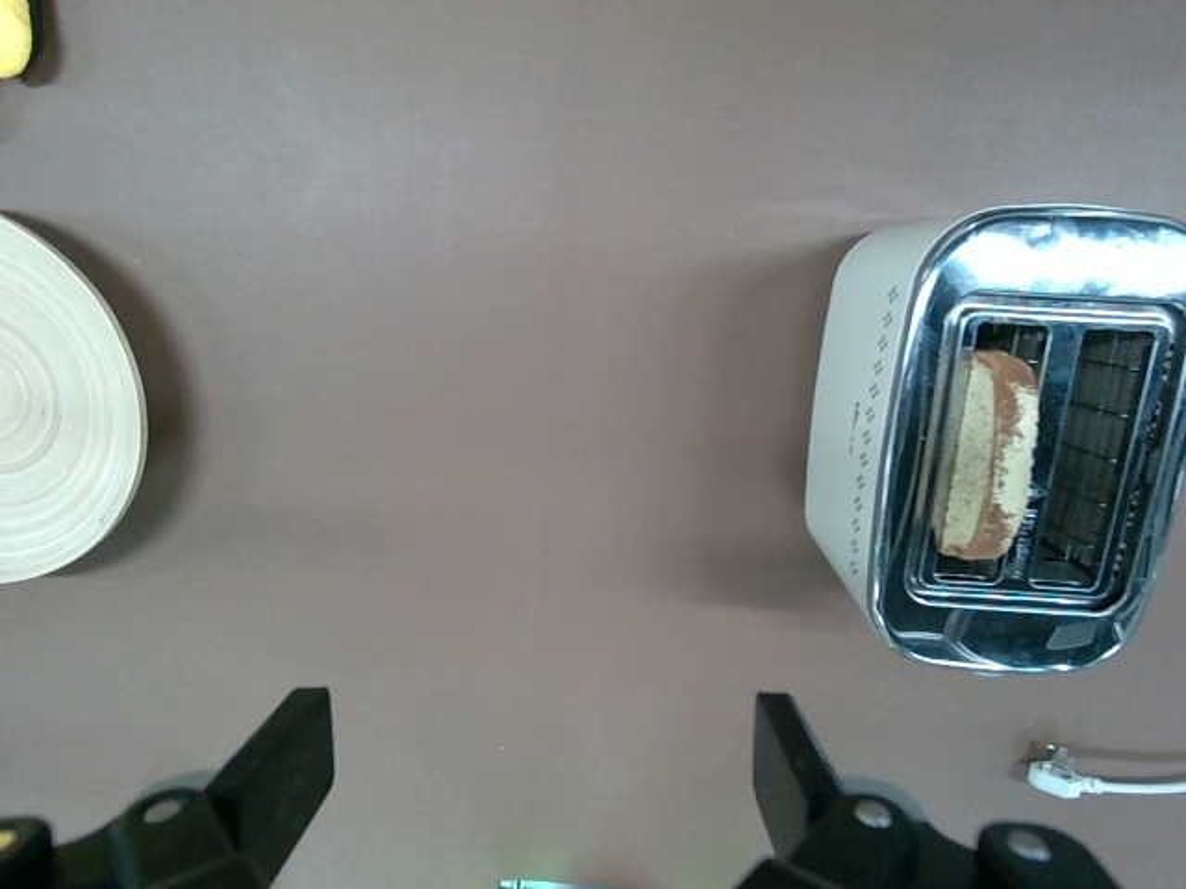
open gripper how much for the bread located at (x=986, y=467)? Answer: 4.0 cm
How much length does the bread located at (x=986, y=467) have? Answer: 10.8 cm
